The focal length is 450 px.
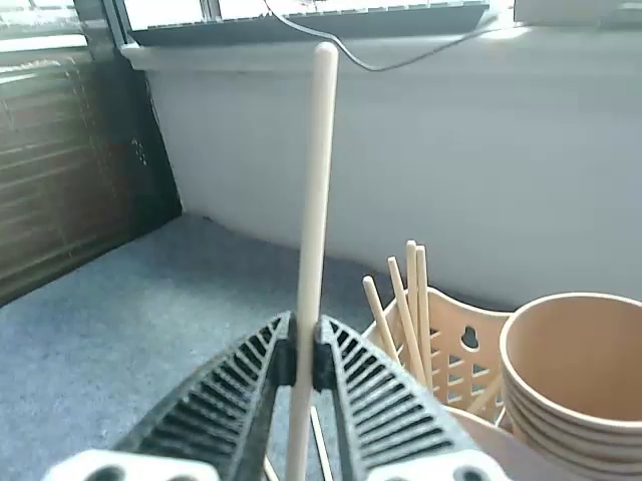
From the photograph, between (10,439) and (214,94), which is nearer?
(10,439)

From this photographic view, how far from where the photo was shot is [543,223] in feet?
1.459

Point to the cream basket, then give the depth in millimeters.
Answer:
(453, 351), 277 millimeters

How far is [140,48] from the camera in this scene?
614 mm

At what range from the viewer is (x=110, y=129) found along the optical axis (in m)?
0.674

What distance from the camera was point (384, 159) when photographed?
1.687 ft

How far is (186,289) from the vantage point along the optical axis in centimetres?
59.4

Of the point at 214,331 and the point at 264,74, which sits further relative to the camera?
the point at 264,74

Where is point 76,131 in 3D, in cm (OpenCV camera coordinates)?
(-35.9, -15.4, 63.7)

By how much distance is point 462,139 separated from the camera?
1.476 feet

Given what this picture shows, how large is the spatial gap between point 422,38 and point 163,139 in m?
0.499

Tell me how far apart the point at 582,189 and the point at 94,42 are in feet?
2.093

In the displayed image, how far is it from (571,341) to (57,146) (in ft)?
2.171

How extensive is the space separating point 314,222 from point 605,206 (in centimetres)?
37.6

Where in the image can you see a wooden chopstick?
[312, 230]

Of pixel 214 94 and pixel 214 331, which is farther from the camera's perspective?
pixel 214 94

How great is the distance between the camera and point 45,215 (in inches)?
24.87

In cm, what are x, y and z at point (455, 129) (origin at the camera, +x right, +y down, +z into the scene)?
(12.3, -11.1, 44.9)

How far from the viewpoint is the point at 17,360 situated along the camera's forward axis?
50.3cm

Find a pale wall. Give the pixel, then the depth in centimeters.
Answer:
[480, 160], 45.0 centimeters
